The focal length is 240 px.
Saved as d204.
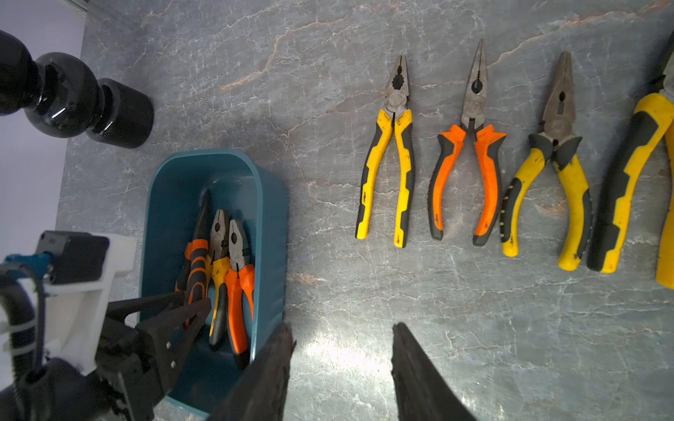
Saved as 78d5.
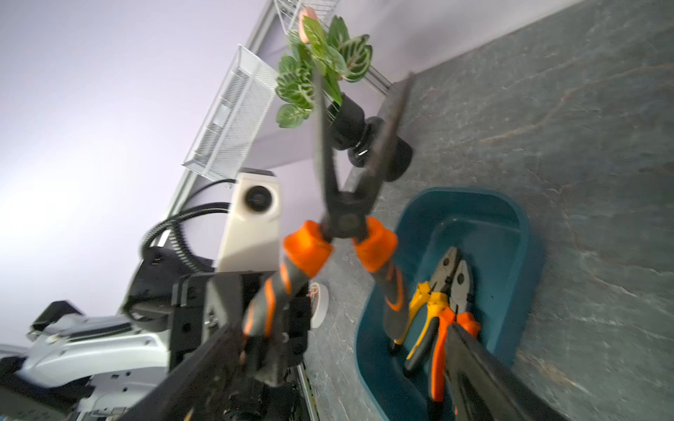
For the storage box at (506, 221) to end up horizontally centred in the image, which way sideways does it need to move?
Left
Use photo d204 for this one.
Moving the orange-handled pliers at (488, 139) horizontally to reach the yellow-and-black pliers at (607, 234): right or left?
Right
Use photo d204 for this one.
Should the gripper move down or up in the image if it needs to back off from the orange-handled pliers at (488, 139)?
Down
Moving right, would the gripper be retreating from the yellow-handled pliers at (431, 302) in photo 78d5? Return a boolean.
False
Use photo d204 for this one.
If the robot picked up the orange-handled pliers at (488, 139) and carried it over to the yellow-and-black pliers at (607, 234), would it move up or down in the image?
Down
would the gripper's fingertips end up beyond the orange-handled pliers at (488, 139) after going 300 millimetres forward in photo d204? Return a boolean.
True
